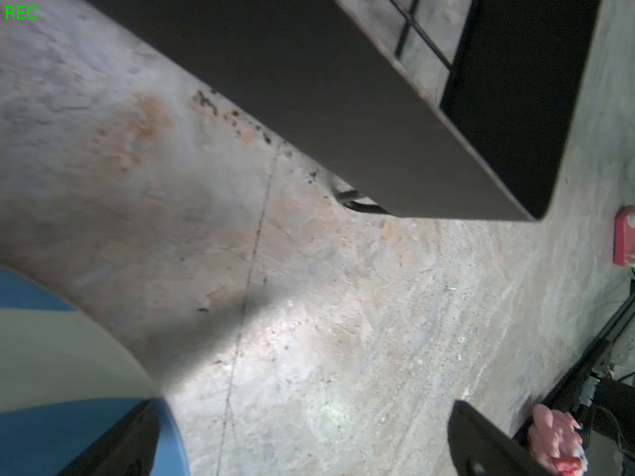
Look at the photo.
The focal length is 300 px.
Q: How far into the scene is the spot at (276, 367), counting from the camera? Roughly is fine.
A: 0.13 m
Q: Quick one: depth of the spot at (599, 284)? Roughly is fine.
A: 0.41 m
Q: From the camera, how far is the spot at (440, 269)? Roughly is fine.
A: 0.20 m
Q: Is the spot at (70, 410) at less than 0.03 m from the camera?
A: no
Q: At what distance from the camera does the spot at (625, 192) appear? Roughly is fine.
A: 0.44 m
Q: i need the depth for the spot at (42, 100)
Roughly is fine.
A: 0.08 m
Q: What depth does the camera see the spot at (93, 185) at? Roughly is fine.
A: 0.09 m
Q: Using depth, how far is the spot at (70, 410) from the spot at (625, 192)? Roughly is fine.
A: 0.62 m
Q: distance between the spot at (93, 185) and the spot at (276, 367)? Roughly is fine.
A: 0.09 m
